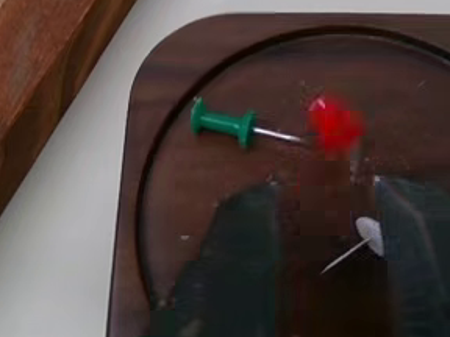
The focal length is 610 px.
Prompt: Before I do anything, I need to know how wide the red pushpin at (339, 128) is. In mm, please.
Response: 12 millimetres

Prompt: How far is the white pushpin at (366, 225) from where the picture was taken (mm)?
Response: 115 millimetres

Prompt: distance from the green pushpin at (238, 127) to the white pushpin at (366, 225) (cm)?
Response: 3.1 centimetres

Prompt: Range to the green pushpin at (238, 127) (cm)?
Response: 12.1 centimetres

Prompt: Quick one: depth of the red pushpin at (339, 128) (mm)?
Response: 121 millimetres

